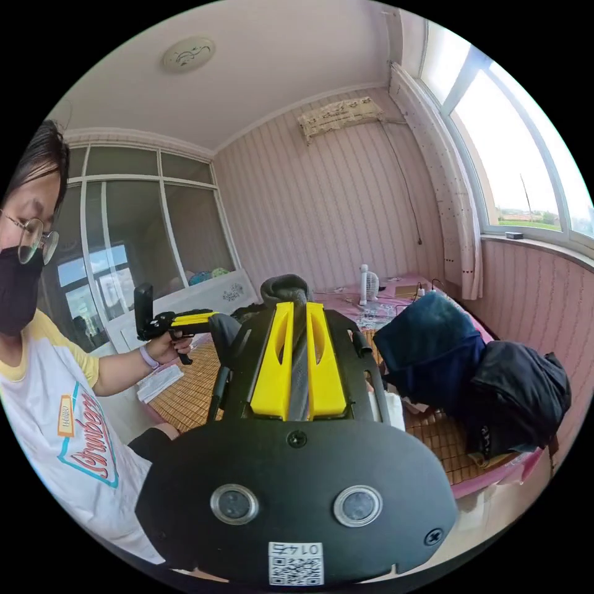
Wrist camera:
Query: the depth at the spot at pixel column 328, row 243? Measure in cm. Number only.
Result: 201.9
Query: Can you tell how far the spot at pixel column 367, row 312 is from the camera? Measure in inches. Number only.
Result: 47.0
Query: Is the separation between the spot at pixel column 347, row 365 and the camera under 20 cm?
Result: Yes
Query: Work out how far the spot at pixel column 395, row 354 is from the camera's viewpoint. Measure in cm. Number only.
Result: 50.1
